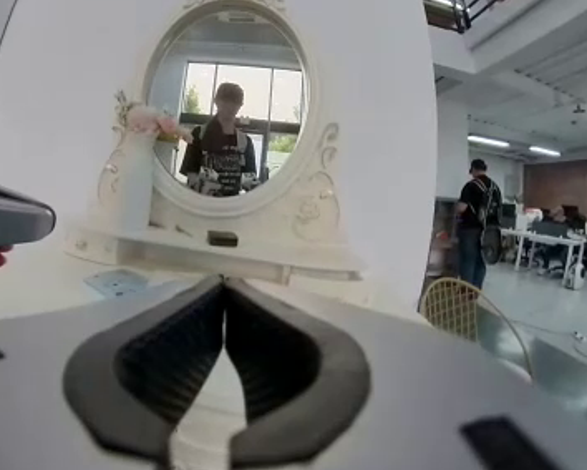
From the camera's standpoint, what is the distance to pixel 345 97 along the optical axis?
2.023 ft

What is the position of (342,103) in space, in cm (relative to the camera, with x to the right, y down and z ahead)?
(14.5, -34.0, 61.8)

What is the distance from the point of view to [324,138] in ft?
1.979

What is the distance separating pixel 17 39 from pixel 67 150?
23.02 inches

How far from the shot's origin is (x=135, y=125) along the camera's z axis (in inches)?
17.39

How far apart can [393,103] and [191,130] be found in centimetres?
58.6

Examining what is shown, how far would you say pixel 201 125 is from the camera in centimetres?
59.7

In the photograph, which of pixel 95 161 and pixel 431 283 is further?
pixel 431 283

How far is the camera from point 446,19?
7.204ft

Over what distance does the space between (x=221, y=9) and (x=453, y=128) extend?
3779mm

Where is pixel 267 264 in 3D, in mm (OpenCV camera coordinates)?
(-54, 66, 560)

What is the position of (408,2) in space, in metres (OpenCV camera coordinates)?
(0.448, -0.729, 0.607)

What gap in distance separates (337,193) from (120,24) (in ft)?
2.702

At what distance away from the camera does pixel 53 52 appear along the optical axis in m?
0.424

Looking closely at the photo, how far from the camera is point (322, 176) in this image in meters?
0.629

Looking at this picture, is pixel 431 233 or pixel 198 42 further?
pixel 431 233

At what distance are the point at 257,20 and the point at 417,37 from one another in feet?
1.722

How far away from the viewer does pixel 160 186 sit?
565 mm

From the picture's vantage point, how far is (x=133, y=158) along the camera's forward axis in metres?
0.472

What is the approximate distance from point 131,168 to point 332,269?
492 millimetres
